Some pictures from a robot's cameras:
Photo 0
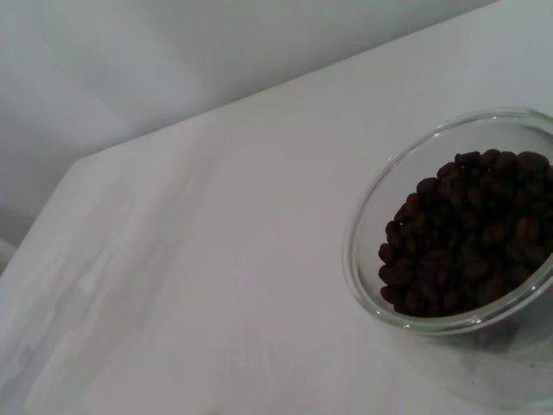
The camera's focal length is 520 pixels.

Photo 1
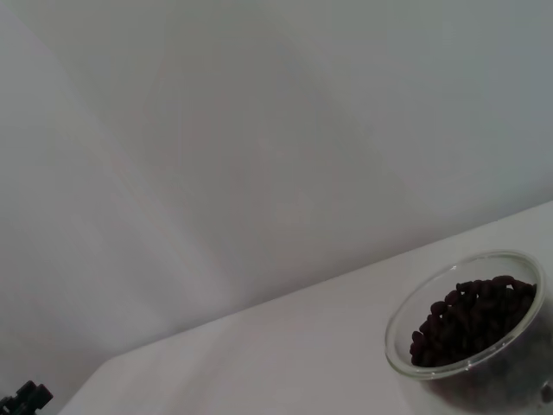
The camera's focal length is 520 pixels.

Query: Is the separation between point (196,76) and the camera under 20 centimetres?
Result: No
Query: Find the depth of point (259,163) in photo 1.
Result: 56 centimetres
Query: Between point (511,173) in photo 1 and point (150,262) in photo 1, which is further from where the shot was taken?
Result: Point (150,262) in photo 1
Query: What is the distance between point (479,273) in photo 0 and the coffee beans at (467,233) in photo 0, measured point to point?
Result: 2 centimetres
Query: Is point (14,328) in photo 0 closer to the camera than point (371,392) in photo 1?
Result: No
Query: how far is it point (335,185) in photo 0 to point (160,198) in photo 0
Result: 25 centimetres
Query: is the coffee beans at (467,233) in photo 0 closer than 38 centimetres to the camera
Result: Yes
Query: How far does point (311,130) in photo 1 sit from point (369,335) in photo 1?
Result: 20 centimetres
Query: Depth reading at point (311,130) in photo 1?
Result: 51 centimetres
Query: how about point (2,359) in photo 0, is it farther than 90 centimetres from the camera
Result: No
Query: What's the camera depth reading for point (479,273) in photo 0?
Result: 17 centimetres
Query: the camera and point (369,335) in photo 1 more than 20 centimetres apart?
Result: Yes
